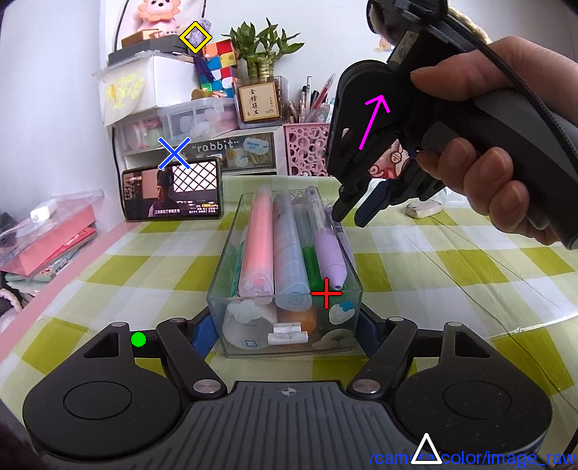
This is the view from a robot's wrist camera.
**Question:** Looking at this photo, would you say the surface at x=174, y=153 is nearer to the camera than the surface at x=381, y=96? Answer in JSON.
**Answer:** {"answer": false}

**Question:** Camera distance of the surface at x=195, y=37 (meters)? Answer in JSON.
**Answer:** {"answer_m": 0.315}

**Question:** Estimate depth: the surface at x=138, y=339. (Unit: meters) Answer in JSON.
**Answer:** {"answer_m": 0.082}

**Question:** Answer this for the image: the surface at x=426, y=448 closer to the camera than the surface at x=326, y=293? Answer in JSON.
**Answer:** {"answer": true}

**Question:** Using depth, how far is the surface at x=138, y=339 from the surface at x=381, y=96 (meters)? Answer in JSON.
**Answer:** {"answer_m": 0.160}

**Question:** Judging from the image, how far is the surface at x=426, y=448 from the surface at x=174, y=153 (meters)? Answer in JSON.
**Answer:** {"answer_m": 0.368}

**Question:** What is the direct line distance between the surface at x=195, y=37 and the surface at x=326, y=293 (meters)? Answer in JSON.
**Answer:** {"answer_m": 0.434}

